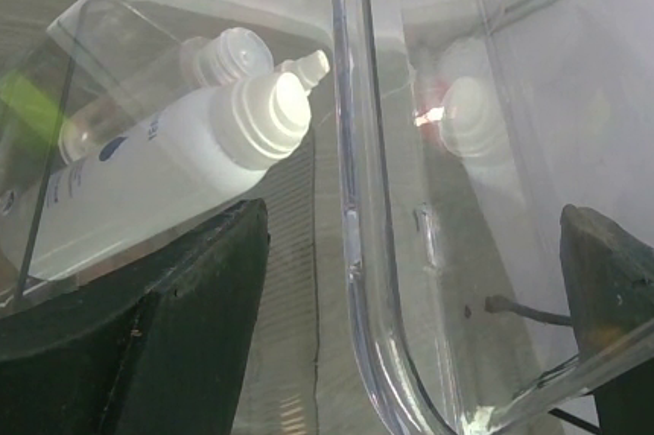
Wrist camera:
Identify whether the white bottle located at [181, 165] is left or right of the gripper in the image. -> Left, no doubt.
